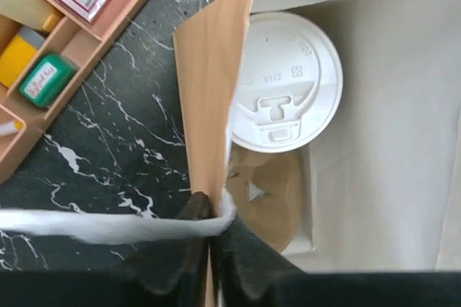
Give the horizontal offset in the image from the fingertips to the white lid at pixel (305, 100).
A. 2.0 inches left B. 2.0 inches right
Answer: B
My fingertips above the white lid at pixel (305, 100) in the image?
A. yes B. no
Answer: B
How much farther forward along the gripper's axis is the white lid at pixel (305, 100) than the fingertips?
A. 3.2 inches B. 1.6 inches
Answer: A
